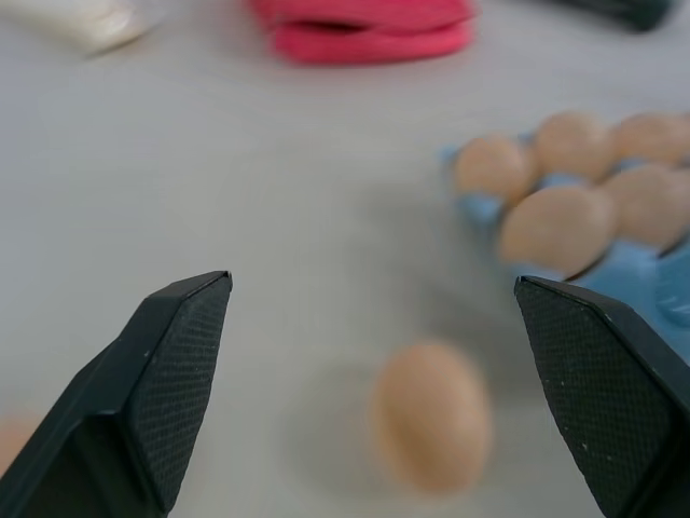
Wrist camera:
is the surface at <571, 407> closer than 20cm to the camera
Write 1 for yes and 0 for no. 1
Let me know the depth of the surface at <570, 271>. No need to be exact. That's 17cm.
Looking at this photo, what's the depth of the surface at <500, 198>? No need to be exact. The depth is 19cm.
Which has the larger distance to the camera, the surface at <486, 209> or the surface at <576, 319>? That would be the surface at <486, 209>.
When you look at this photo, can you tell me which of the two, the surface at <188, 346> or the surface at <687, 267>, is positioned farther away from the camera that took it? The surface at <687, 267> lies farther out.
